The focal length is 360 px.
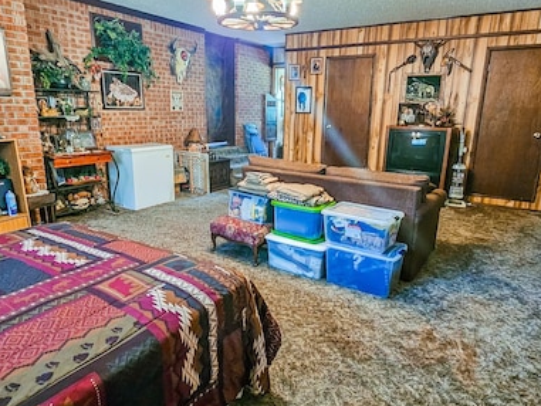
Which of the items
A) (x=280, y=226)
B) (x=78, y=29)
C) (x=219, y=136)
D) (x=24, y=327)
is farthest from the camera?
(x=219, y=136)

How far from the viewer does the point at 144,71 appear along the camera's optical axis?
16.3 ft

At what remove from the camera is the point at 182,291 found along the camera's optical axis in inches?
52.3

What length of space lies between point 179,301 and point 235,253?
2056mm

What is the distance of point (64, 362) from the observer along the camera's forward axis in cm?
98

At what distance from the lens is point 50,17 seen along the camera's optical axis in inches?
158

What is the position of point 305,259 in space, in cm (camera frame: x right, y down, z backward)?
(28, 44, -285)

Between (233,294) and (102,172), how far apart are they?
396 cm

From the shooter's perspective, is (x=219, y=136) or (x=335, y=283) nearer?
(x=335, y=283)

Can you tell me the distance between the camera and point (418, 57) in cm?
516

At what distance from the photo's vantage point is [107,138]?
4767mm

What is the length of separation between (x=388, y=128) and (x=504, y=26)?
1859 millimetres

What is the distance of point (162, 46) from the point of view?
17.1 ft

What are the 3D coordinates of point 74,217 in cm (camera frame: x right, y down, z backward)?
(-235, 18, -430)

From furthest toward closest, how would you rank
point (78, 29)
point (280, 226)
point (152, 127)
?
1. point (152, 127)
2. point (78, 29)
3. point (280, 226)

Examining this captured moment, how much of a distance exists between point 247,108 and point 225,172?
1992 millimetres

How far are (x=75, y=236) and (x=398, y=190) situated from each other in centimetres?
213

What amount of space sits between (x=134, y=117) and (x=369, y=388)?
15.0ft

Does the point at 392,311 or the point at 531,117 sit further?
the point at 531,117

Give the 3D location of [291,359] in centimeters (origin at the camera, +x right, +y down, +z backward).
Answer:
(12, 85, -196)

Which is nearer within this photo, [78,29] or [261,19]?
[261,19]

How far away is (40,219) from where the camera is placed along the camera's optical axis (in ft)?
12.7

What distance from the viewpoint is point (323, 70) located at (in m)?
5.99
